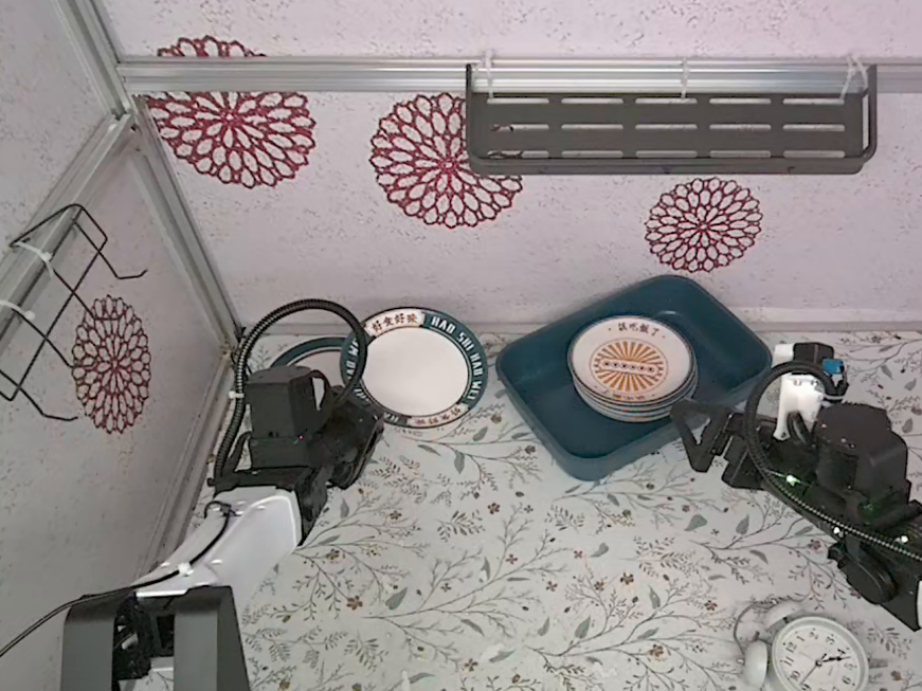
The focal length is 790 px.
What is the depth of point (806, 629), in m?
0.890
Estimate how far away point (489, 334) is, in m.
1.240
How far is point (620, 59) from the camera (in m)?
0.950
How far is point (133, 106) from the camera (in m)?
0.963
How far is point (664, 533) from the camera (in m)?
1.013
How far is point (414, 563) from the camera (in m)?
0.987
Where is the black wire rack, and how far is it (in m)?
(19, 343), 0.773 m
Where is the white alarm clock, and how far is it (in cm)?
(811, 670), 85.1 cm
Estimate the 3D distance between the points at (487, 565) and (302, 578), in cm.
22.7
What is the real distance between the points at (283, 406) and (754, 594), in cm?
58.7
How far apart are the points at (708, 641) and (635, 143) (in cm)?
60.1
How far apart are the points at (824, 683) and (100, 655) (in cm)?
85.9
